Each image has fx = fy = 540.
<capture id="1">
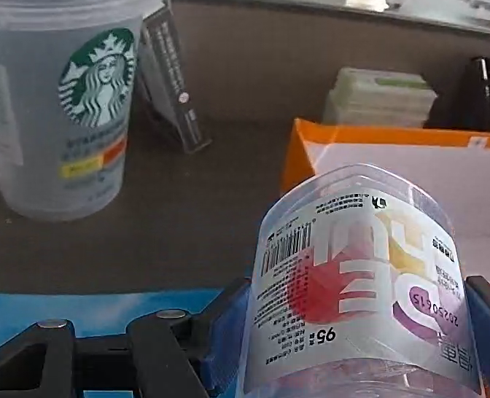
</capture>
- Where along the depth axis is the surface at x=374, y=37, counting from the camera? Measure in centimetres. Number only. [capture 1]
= 52.8
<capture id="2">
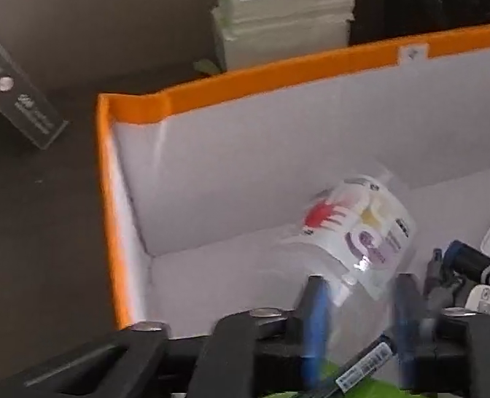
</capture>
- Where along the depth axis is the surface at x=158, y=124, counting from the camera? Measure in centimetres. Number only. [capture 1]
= 53.0
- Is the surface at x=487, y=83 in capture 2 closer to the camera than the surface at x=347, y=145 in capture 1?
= yes
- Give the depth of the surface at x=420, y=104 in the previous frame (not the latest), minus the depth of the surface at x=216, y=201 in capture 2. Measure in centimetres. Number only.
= 25.6
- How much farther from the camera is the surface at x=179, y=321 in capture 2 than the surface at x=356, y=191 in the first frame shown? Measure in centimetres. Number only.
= 12.7
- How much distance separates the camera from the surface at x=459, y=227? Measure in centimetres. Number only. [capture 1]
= 42.6
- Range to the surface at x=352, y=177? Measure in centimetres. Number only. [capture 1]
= 13.5
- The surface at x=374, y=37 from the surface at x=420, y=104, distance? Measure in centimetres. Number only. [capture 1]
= 8.4
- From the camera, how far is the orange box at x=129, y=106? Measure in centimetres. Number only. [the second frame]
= 21.5
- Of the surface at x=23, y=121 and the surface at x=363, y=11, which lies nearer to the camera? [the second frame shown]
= surface at x=23, y=121
